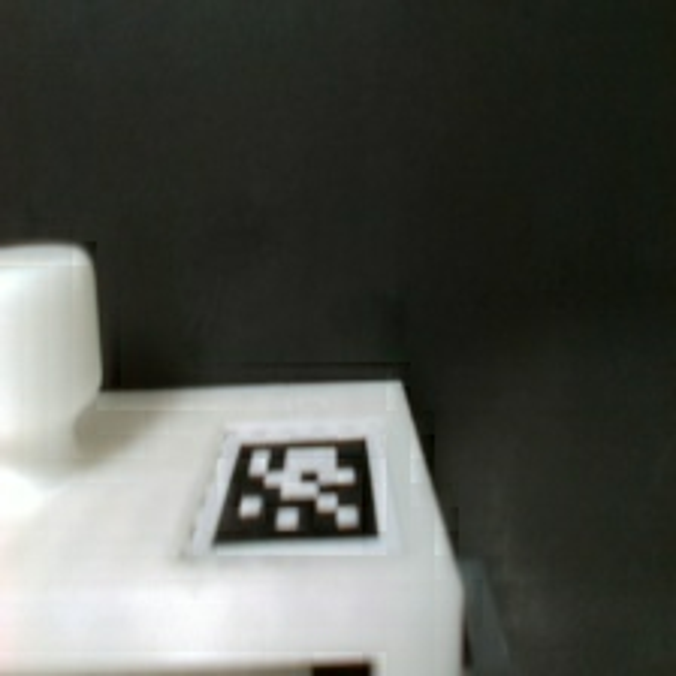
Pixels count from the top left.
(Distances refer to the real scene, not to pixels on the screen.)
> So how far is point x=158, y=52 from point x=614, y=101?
3 in
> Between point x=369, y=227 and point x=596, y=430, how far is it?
2 in
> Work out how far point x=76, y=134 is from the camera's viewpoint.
4 in
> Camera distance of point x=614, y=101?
4 in
